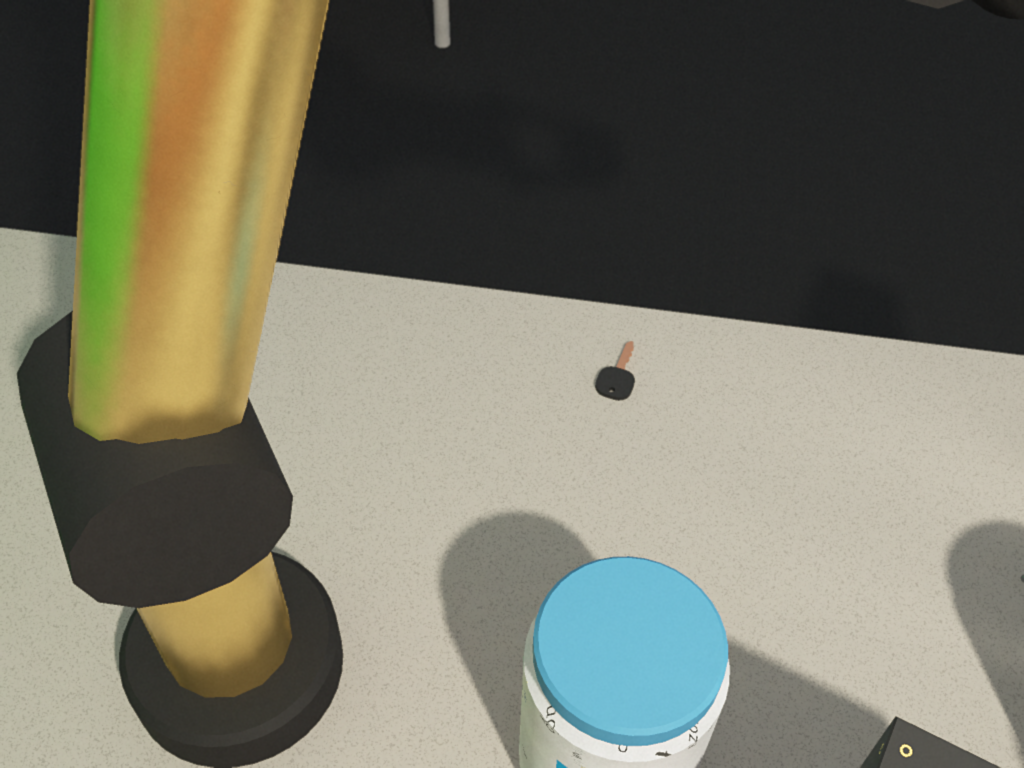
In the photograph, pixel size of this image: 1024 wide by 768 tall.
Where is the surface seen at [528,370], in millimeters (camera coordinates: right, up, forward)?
(10, 8, 716)

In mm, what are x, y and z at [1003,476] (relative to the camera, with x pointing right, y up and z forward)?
(289, -54, 671)

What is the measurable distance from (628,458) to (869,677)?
0.180m

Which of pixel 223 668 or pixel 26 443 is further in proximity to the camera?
pixel 26 443

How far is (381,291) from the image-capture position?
2.484 ft

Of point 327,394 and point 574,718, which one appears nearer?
point 574,718

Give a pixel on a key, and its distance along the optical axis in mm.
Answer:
(617, 378), 709 mm

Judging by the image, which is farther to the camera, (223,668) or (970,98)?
(970,98)

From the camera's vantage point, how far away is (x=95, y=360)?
0.373m

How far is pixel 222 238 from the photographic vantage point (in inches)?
13.27

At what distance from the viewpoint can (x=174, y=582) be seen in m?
0.429

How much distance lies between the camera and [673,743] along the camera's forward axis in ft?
1.480

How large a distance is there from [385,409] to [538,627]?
0.262 metres

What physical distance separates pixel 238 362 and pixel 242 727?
227 millimetres

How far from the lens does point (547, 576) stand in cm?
62.5

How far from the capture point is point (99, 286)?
353mm

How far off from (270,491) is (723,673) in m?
0.192

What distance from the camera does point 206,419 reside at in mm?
393
